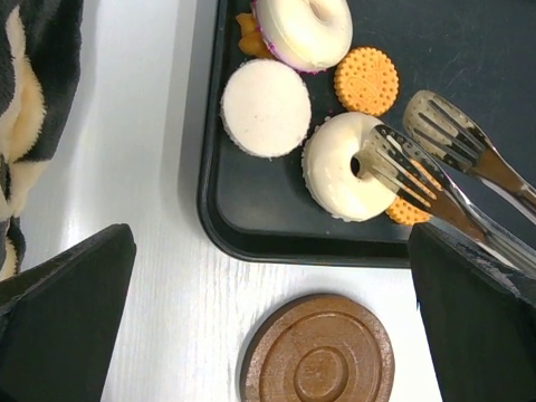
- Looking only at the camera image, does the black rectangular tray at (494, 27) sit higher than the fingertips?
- yes
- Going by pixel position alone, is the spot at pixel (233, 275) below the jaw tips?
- yes
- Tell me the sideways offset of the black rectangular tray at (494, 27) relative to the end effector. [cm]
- 18 cm to the right
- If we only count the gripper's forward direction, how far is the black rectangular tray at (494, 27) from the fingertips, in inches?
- 10 in
